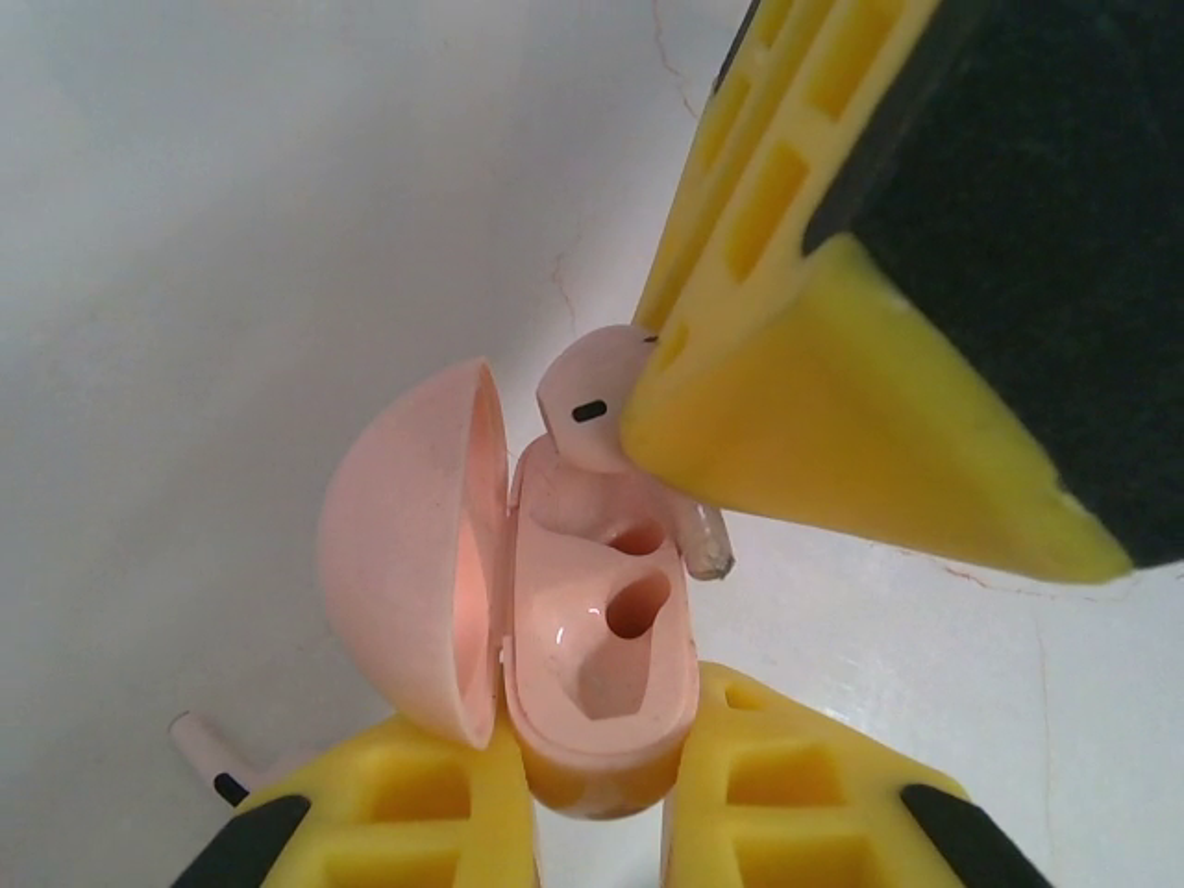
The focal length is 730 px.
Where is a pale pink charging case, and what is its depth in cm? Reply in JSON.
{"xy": [446, 578], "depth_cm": 6.5}
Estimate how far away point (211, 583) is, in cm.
15.0
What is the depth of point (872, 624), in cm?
18.9
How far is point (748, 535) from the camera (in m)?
0.193
